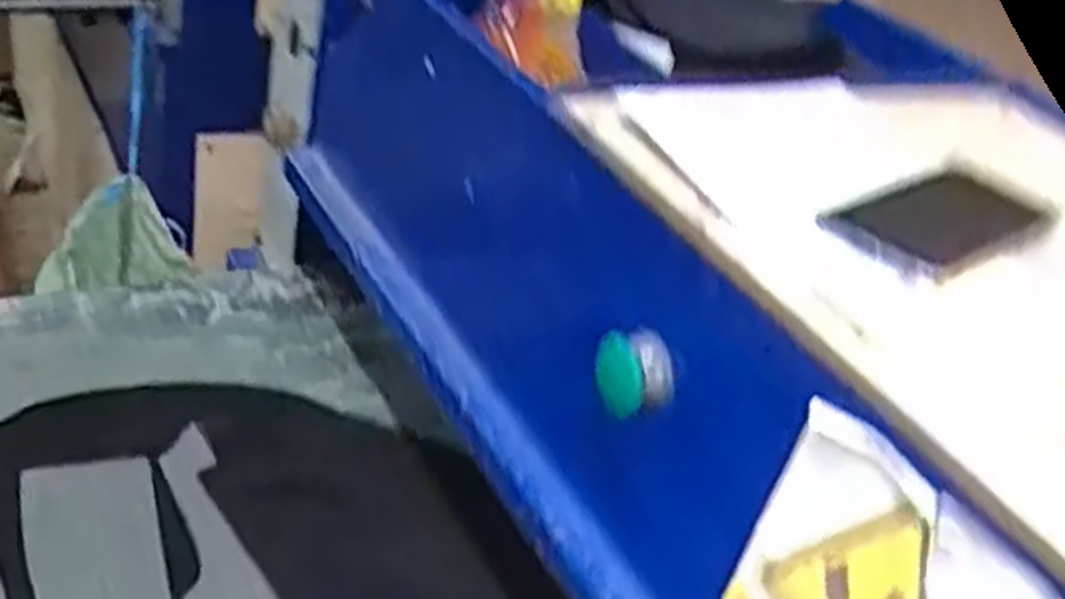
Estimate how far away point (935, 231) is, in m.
0.589
